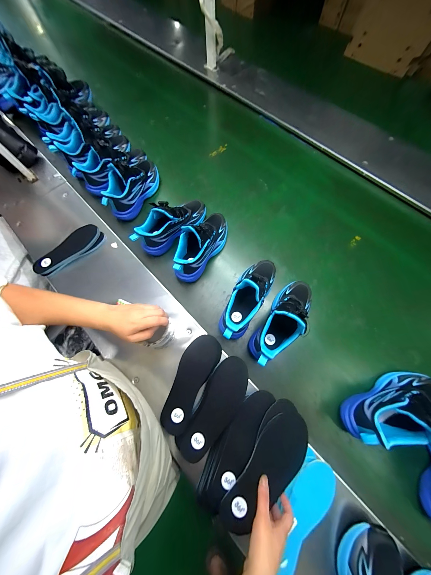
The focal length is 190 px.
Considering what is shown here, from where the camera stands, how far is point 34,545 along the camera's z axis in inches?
5.19

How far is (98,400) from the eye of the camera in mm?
219

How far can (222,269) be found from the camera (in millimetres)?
595

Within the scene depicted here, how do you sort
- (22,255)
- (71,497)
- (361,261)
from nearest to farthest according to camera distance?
(71,497)
(361,261)
(22,255)

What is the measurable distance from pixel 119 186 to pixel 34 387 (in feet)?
2.065

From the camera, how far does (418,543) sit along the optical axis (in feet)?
1.283

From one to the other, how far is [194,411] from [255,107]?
1.131 m

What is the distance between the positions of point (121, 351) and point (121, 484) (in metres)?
0.375

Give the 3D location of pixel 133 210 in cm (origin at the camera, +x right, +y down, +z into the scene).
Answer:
(-27.3, -25.9, 63.3)

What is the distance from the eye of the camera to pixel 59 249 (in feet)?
1.906

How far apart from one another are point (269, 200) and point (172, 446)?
0.775 m

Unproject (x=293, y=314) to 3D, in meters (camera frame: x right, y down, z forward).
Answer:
(0.164, 0.056, 0.396)

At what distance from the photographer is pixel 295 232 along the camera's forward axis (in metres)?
0.634

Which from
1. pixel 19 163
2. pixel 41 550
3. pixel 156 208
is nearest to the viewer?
pixel 41 550

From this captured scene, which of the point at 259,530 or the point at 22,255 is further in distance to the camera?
the point at 22,255

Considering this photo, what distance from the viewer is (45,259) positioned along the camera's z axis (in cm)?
56.0

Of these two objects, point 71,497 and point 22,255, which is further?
point 22,255

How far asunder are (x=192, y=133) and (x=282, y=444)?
1.088m

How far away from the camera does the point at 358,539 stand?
35.1cm

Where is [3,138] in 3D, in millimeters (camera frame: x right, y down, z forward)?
(-734, -519, 656)

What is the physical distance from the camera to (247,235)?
0.636 metres

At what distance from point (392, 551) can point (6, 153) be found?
1.395 metres

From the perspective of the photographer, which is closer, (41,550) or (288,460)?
(41,550)
